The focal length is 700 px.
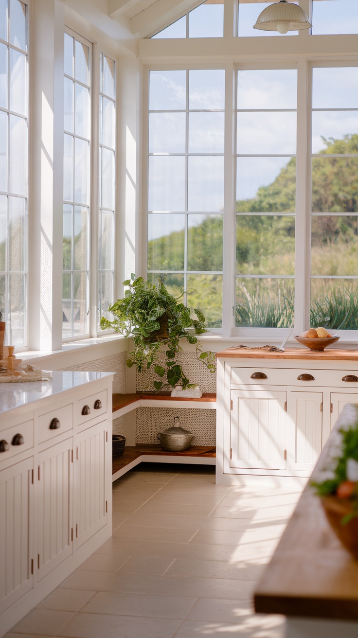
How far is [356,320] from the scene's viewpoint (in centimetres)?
559

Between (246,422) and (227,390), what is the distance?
0.27 meters

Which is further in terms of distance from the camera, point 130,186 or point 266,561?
point 130,186

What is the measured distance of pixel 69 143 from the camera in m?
4.73

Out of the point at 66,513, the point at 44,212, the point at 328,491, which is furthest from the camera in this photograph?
the point at 44,212

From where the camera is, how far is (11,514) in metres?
2.74

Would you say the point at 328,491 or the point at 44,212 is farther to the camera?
the point at 44,212

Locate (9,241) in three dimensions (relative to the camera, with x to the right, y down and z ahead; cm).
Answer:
(-98, -45, 403)

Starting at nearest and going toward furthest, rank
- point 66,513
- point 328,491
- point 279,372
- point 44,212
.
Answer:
point 328,491 → point 66,513 → point 44,212 → point 279,372

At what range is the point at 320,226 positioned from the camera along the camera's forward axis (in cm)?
562

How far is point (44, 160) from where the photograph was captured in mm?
4230

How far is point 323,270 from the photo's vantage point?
564 centimetres

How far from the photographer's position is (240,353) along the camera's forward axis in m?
5.03

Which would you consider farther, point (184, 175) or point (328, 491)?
point (184, 175)

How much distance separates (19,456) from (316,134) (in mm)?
3851

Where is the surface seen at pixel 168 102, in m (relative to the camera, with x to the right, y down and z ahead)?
(-0.09, -1.79, 5.77)

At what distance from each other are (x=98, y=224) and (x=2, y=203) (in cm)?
141

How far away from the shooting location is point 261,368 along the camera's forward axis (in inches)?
198

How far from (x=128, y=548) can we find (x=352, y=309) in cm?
279

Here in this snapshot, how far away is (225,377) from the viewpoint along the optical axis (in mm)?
5090

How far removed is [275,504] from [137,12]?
154 inches

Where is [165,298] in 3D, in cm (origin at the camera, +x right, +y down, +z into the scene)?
(-10, -16, 541)

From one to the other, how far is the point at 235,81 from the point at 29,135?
2.13 meters
